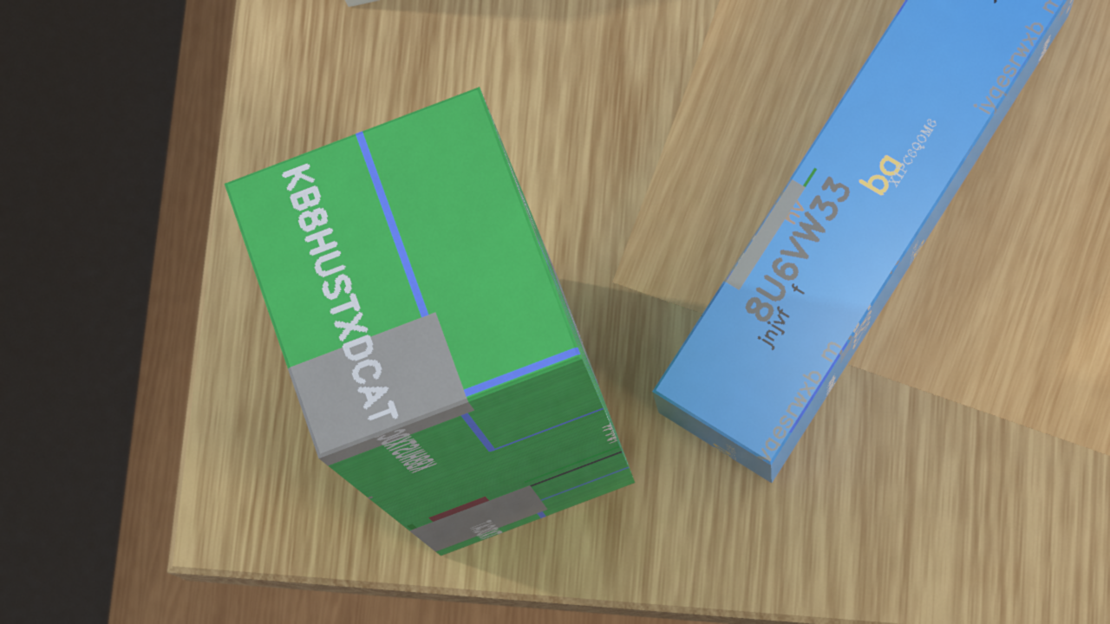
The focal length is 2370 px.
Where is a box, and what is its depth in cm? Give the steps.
Pixel: (429, 327)
Edges: (293, 384), (559, 283)
Span in the image = √((559 - 293)² + (384 - 283)²) = 285 px
Real span ≈ 6.7 cm
Depth = focal length · real span / span in the image = 2370 · 6.7 / 285 = 55.7 cm
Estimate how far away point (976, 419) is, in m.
0.740
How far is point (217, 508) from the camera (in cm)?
75.7
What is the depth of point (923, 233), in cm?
73.0
